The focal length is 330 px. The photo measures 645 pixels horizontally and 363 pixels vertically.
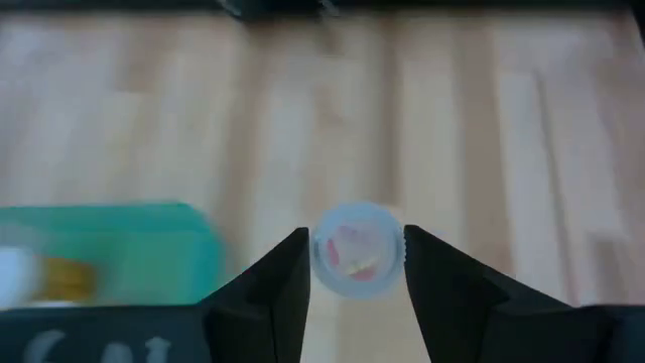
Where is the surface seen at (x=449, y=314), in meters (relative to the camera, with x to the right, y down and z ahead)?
(0.028, 0.029, 0.072)

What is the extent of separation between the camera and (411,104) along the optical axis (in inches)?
12.14

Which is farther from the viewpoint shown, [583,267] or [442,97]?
[442,97]

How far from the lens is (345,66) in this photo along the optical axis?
33.0 cm

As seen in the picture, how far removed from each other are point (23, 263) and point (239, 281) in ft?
0.787

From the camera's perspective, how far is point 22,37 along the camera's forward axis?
0.382m

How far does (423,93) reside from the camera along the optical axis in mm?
311

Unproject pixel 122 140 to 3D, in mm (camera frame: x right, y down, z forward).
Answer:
(-202, -44, 322)

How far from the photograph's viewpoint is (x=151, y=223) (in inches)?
10.48

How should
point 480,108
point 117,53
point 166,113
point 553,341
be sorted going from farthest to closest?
point 117,53
point 166,113
point 480,108
point 553,341

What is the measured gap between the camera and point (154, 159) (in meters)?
0.311

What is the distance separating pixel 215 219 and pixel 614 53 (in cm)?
40.6

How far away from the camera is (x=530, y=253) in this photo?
0.831 feet

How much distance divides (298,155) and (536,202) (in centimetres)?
20.5

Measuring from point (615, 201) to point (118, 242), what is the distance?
419mm

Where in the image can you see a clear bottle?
(357, 252)

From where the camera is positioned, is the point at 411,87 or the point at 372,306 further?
the point at 411,87

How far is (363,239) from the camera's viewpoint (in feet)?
0.349
